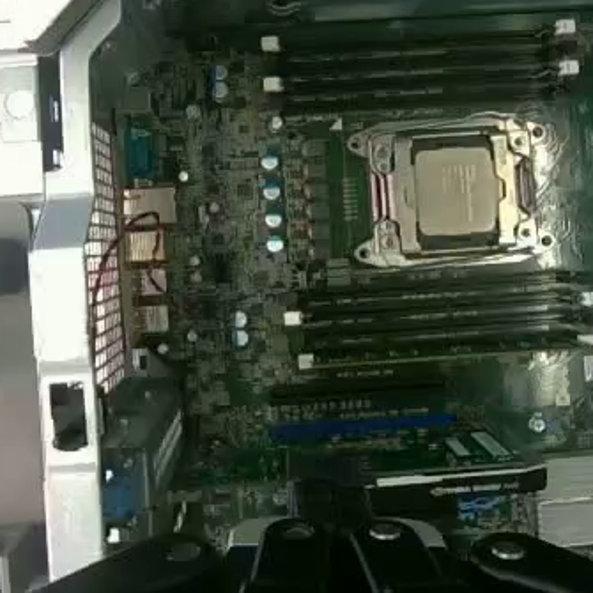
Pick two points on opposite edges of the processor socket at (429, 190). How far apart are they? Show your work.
Actual span ≈ 8.3 cm
Endpoints: (372, 194), (534, 184)
Span in pixels = √((534 - 372)² + (194 - 184)²) = 162 px
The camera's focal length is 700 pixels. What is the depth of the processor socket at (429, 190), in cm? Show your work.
Depth = focal length · actual span / span in pixels = 700 · 8.3 / 162 = 35.9 cm
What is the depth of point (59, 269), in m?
0.20
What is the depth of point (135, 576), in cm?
9.6
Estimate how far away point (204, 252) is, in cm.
35.6
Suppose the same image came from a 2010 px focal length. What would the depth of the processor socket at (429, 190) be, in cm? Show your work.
Depth = focal length · actual span / span in pixels = 2010 · 8.3 / 162 = 103.0 cm
